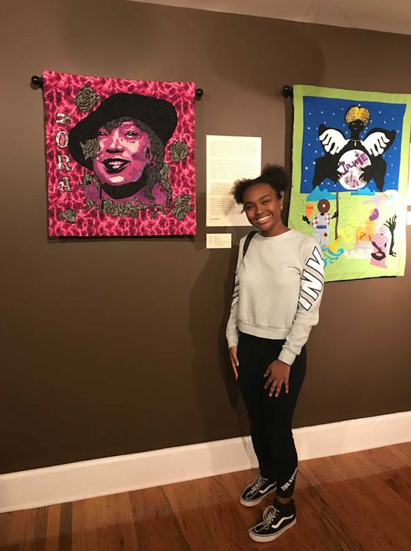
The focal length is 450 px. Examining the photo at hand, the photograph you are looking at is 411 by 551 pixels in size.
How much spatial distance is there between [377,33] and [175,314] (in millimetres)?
1708

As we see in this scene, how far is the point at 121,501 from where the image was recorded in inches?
82.7

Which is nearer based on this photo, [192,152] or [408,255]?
[192,152]

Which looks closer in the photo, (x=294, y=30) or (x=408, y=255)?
(x=294, y=30)

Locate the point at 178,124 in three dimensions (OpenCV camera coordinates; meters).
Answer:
(-0.12, -0.67, 1.99)

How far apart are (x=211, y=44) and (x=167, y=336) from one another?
1.35 meters

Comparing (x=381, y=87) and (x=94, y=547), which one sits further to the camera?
(x=381, y=87)

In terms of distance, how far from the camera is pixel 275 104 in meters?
2.14

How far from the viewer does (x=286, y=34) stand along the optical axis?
2100mm

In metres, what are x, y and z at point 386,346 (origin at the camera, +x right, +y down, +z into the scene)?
(1.02, 0.40, 2.54)

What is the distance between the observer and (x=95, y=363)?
2080 millimetres

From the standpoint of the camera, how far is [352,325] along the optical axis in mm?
2445

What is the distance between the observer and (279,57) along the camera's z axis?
83.0 inches

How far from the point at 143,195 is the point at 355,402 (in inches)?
64.7

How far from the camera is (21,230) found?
190 centimetres

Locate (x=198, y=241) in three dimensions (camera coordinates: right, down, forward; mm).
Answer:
(-35, -163, 2131)

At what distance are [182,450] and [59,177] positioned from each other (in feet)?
4.67

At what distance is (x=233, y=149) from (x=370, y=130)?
74 cm

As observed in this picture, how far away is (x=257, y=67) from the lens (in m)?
2.09

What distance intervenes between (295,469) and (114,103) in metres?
1.74

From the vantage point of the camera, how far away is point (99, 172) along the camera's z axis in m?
1.92
